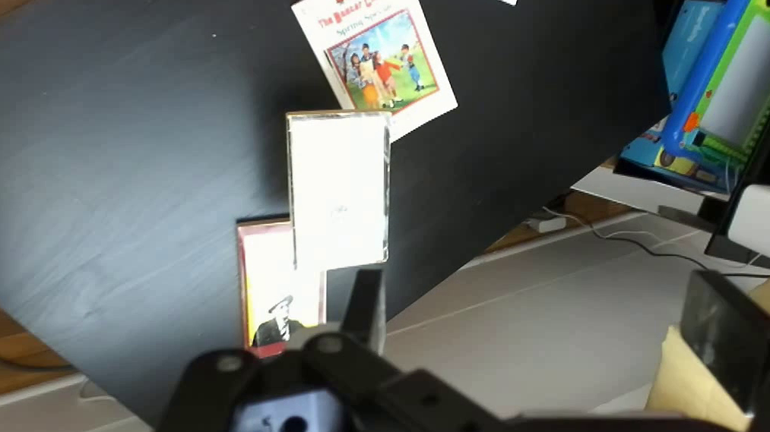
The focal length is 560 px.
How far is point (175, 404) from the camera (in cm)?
9.5
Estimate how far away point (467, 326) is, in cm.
119.8
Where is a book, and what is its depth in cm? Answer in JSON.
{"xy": [360, 17], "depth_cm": 62.9}
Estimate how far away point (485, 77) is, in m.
0.735
